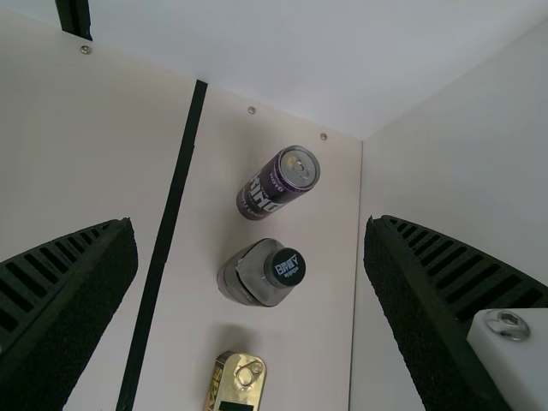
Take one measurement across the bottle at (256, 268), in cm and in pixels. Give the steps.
Real size ≈ 7.2 cm
Opposite edges: (240, 252), (285, 297)
Apparent size = sqrt((285 - 240)^2 + (297 - 252)^2) = 64 px
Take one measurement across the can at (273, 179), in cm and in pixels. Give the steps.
Real size ≈ 5.2 cm
Opposite edges: (262, 168), (291, 199)
Apparent size = sqrt((291 - 262)^2 + (199 - 168)^2) = 42 px
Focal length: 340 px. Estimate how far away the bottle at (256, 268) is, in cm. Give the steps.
Distance from the camera = focal length * real size / apparent size = 340 * 7.2 / 64 = 38.2 cm
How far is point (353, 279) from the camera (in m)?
0.56
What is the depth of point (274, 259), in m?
0.33
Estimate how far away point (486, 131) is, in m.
0.40
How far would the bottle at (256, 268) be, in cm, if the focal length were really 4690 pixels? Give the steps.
Distance from the camera = focal length * real size / apparent size = 4690 * 7.2 / 64 = 527.6 cm
